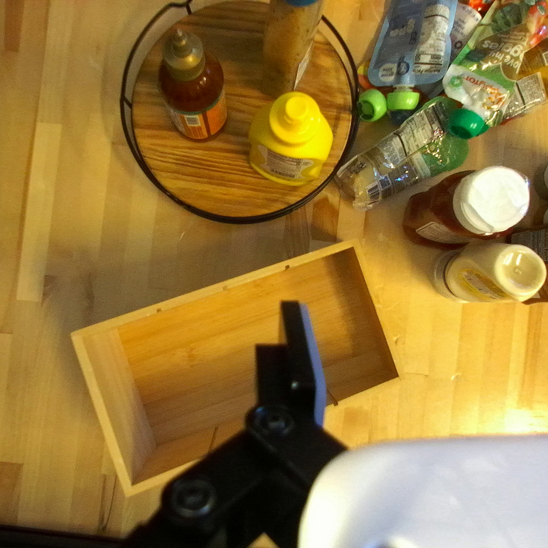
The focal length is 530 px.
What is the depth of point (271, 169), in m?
0.487
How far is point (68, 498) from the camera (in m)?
0.573
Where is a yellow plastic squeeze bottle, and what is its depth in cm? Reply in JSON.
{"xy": [290, 134], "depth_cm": 41.2}
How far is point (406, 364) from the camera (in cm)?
56.8
